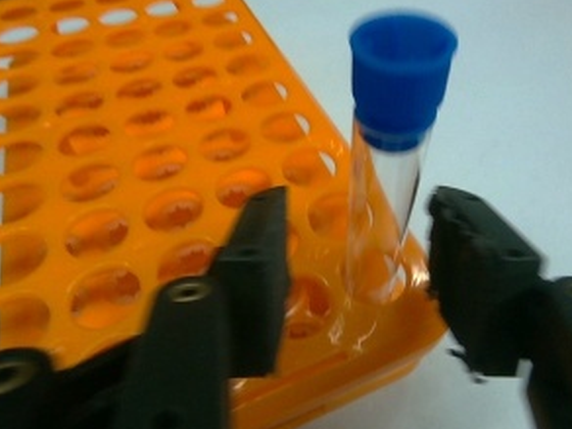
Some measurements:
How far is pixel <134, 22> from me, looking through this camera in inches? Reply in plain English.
From where the picture was taken, pixel <134, 22> is about 8.3 inches away.
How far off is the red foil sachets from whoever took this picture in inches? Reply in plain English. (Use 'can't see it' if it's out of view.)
can't see it
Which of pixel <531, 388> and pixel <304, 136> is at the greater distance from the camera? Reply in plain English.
For pixel <531, 388> versus pixel <304, 136>, the deeper object is pixel <304, 136>.
